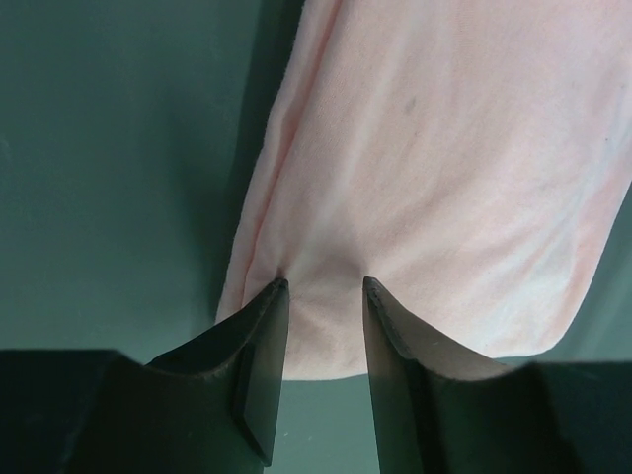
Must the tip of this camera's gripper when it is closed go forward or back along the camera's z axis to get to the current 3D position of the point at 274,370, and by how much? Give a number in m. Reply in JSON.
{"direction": "back", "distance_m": 0.035}

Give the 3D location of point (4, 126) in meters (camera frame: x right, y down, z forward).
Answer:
(-0.077, -0.027, 0.092)

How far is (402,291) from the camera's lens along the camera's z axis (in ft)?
0.542

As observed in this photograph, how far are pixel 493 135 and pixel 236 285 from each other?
4.31 inches

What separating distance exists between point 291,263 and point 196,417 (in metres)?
0.082

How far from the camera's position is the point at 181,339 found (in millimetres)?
146

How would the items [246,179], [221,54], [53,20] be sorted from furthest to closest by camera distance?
[246,179] → [221,54] → [53,20]

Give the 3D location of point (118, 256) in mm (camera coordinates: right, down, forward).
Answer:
(-63, 6, 120)

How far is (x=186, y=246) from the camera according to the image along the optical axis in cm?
13.0

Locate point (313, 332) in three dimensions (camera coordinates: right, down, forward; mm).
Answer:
(-3, 37, 152)

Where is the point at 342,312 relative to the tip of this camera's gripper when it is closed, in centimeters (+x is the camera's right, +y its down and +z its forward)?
(0.7, 1.1, 0.5)

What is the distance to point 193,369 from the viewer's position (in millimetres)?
65

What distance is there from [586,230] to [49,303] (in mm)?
243

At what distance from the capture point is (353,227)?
0.453ft

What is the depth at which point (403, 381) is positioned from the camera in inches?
2.78

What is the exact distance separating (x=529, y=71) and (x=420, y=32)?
0.050m

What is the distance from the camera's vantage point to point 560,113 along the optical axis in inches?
6.03

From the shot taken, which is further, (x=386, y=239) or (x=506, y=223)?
(x=506, y=223)

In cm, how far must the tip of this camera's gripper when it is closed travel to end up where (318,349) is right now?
2.7

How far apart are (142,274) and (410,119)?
102 millimetres

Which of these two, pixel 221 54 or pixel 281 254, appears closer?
pixel 221 54

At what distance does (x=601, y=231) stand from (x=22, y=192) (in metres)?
0.262

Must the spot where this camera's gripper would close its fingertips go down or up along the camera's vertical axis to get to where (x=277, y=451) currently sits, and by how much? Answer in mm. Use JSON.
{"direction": "down", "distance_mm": 100}

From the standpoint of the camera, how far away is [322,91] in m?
0.113

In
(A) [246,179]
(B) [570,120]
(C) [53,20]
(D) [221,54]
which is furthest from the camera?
(B) [570,120]

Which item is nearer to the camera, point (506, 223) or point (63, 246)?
point (63, 246)

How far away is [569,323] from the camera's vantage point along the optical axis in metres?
0.240
